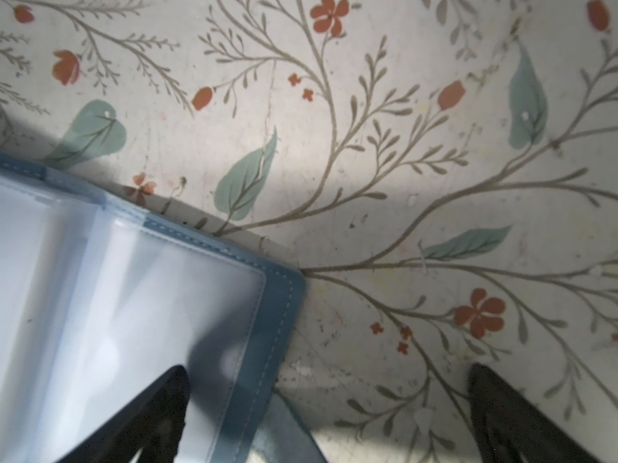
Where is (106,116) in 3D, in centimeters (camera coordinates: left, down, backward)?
(7.3, -3.9, -10.8)

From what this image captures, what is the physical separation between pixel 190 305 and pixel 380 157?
80 mm

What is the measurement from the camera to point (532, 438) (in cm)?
6.6

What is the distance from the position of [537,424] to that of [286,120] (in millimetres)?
107

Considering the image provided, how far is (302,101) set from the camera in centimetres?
9.7

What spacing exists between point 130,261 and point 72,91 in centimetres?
6.3

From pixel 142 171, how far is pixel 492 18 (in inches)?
5.09

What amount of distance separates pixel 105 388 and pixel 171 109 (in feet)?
0.313

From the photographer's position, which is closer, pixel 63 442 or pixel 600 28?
pixel 600 28

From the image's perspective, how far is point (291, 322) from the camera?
10.1 centimetres

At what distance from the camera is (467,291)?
9.3cm

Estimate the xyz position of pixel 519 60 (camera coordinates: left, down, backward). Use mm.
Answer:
(-69, -52, -86)

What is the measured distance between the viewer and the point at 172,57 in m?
0.103

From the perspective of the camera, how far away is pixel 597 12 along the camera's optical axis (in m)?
0.081

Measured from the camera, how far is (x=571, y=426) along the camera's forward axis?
3.56 inches

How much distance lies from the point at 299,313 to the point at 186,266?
0.041 meters

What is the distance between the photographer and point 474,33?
0.286ft

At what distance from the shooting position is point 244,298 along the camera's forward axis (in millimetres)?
100

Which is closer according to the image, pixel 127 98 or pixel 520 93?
pixel 520 93

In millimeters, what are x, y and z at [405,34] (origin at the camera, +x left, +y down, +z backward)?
(-32, -62, -90)

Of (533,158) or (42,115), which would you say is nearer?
(533,158)
